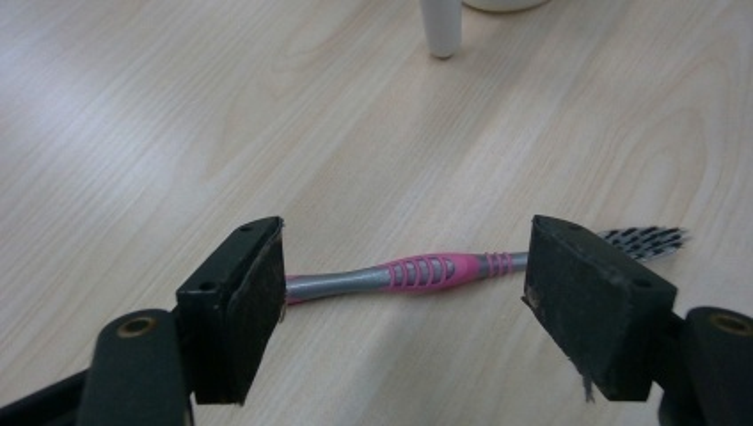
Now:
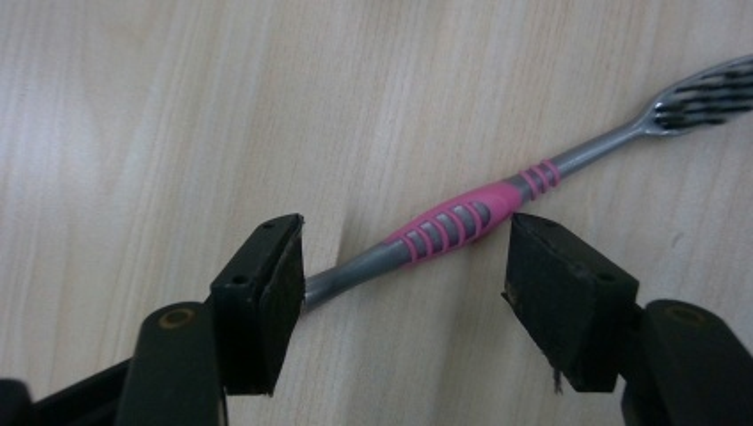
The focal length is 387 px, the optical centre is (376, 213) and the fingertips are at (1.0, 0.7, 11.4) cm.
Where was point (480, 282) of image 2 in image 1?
[433, 327]
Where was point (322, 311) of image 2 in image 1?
[309, 314]
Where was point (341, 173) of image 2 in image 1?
[367, 218]
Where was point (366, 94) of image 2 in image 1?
[404, 175]
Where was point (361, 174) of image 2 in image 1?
[379, 223]
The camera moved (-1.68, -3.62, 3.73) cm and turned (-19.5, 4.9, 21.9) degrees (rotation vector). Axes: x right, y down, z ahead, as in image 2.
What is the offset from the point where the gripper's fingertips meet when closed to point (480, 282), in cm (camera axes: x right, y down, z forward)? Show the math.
In image 1: (433, 327)
Lens distortion: small
Without the rotation = (433, 327) rotated by (19.5, -4.9, -21.9) degrees = (411, 173)
Disparity in y = 173 - 282 = -109 px
Pixels from centre = 173 - 213 = -40 px
Depth = (focal length * move down - pixels from centre * move ahead) / disparity = (387 * (-3.62) - (-40) * 3.73) / (-109) = (-1400.94 - (-149.2)) / (-109) = -1251.74 / (-109) = 11.5 cm
Right of the camera = (x - centre x) * depth / focal length = (480 - 376) * 11.5 / 387 = 3.1 cm
Down from the camera = (y - centre y) * depth / focal length = (282 - 213) * 11.5 / 387 = 2.1 cm
Offset = (right, down, depth) - fingertips = (3.1, 2.1, 11.5) - (1.0, 0.7, 11.4) = (2.1, 1.4, 0.1) cm
Between the fingers? maybe
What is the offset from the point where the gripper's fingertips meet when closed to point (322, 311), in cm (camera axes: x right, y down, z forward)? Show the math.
In image 1: (309, 314)
Lens distortion: small
Without the rotation = (309, 314) rotated by (19.5, -4.9, -21.9) degrees = (295, 207)
Disparity in y = 207 - 311 = -104 px
Pixels from centre = 207 - 213 = -6 px
Depth = (focal length * move down - pixels from centre * move ahead) / disparity = (387 * (-3.62) - (-6) * 3.73) / (-104) = (-1400.94 - (-22.38)) / (-104) = -1378.56 / (-104) = 13.3 cm
Right of the camera = (x - centre x) * depth / focal length = (322 - 376) * 13.3 / 387 = -1.9 cm
Down from the camera = (y - centre y) * depth / focal length = (311 - 213) * 13.3 / 387 = 3.4 cm
Offset = (right, down, depth) - fingertips = (-1.9, 3.4, 13.3) - (1.0, 0.7, 11.4) = (-2.9, 2.7, 1.9) cm
Between the fingers? no
